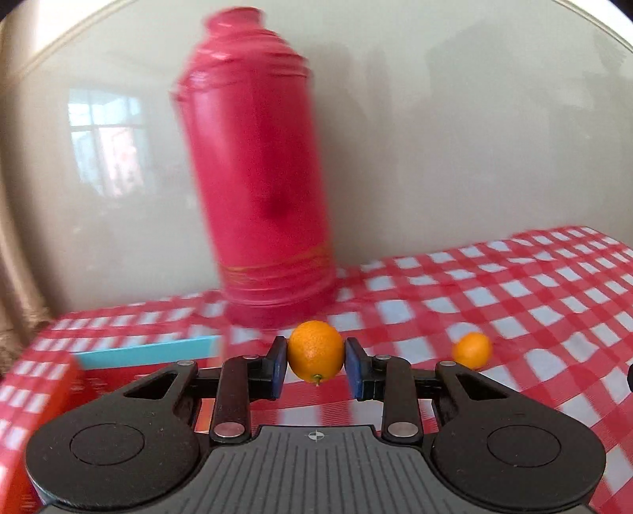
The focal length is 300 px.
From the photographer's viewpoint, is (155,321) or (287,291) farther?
(155,321)

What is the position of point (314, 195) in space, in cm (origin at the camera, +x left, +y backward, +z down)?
(0.1, -29.4, -8.0)

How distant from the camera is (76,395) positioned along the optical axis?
19.0 cm

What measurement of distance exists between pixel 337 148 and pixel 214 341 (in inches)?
11.89

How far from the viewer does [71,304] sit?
44.9cm

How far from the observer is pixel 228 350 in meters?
0.290

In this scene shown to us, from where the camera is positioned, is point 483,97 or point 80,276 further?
point 80,276

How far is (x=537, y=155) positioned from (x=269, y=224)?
1.613 feet

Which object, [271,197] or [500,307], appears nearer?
[271,197]

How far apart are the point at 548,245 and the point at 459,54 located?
343 mm

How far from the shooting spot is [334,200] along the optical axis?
413mm

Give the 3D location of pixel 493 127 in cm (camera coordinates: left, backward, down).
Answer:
(-28.9, -37.4, -23.8)

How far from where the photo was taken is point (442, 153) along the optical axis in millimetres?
391

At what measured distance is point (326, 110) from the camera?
1.185 ft

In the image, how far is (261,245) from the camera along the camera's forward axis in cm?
27.8

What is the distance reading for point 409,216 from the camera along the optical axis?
429 millimetres

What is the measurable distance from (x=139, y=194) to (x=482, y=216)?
1.824 feet

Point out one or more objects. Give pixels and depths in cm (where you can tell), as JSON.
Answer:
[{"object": "red-orange box", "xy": [61, 394]}, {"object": "tall red thermos", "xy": [257, 190], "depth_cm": 24.9}, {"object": "red checked tablecloth", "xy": [533, 316], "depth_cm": 25.1}]
